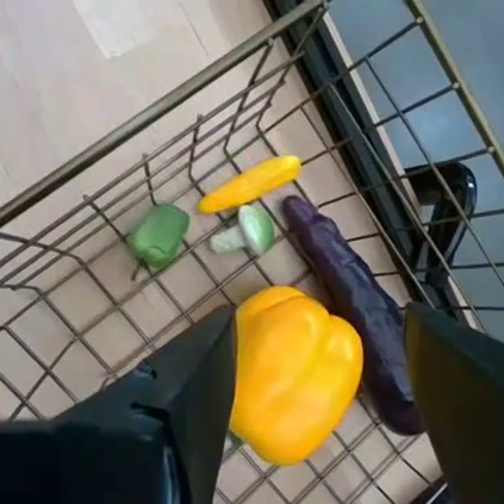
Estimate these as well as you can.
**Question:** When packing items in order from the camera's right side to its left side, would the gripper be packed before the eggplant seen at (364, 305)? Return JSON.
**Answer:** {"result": "no"}

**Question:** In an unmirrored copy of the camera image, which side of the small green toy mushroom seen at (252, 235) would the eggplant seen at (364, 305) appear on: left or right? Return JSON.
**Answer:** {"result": "right"}

